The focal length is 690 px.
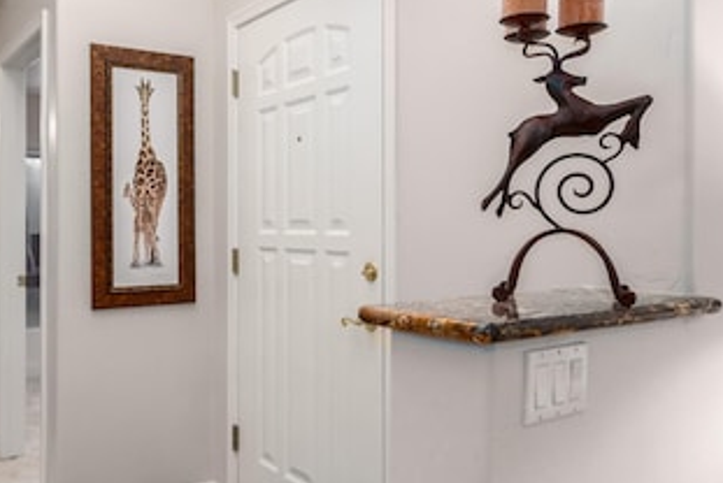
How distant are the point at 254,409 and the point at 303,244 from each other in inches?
30.3

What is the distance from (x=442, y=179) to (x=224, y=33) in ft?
4.76

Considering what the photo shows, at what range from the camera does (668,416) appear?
1429mm

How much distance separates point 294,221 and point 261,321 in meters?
0.47

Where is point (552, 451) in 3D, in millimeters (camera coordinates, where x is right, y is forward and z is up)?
(295, 1218, -335)

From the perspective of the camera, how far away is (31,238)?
752 cm

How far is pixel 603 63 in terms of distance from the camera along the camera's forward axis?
5.08ft

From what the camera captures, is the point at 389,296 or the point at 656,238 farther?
the point at 389,296

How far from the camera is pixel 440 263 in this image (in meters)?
1.93

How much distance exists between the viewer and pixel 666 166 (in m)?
1.45

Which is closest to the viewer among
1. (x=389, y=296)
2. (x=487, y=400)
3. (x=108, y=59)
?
(x=487, y=400)

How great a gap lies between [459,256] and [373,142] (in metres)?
0.49

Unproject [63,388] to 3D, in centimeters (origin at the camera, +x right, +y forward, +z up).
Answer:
(-117, 260, -58)

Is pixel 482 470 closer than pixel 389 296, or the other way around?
pixel 482 470

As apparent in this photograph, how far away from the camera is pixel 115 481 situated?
276 cm

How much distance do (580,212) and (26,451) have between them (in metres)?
3.24

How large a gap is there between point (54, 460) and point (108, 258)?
2.70 ft

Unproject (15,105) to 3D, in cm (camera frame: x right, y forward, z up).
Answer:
(-187, 341, 73)

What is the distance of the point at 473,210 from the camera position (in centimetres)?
183

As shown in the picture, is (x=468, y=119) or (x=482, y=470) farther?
(x=468, y=119)

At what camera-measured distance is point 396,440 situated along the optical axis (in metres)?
1.25

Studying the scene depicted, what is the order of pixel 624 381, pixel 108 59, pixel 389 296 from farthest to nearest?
pixel 108 59 → pixel 389 296 → pixel 624 381

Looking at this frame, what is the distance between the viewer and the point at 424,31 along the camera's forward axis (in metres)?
1.94
